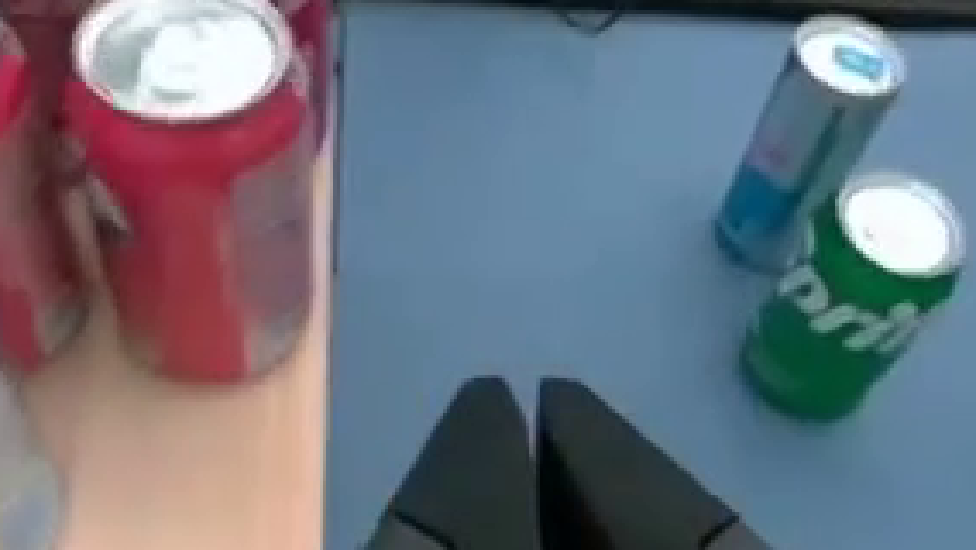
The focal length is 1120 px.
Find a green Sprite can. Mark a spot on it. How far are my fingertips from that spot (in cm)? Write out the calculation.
Where the fingertips would meet: at (536, 434), depth ≈ 10.9 cm
Green Sprite can: at (871, 280), depth ≈ 45.8 cm
Ahead = object depth - fingertip depth = 45.8 - 10.9 = 34.9 cm
Right of the fingertips ≈ 17.2 cm
Down from the fingertips ≈ -0.4 cm
Distance = √(ahead² + right² + down²) = √(34.9² + 17.2² + (-0.4)²) = 38.9 cm
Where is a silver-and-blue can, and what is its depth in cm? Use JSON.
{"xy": [840, 80], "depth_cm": 50.5}
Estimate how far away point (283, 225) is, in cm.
31.1
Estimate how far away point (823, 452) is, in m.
0.54
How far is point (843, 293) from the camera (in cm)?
47.0
